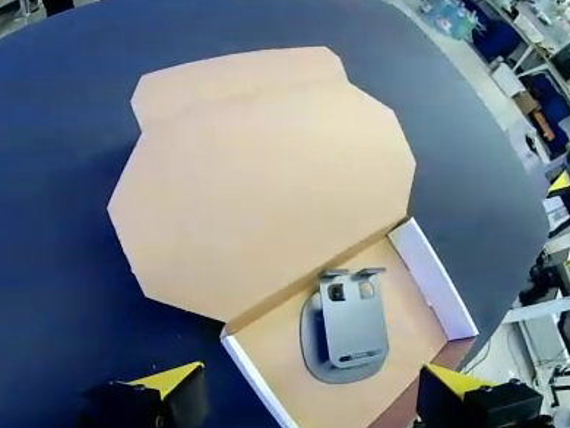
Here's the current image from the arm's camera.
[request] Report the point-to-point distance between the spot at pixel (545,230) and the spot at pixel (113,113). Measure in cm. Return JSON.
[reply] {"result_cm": 73.5}
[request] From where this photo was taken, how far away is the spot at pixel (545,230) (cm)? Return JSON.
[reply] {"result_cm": 46.4}
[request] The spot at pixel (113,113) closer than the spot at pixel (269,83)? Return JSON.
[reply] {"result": false}
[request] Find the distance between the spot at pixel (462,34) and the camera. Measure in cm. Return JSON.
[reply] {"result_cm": 280.7}
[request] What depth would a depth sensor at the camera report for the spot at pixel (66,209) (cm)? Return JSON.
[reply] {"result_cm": 21.3}
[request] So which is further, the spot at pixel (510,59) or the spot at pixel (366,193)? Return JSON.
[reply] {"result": "spot at pixel (510,59)"}
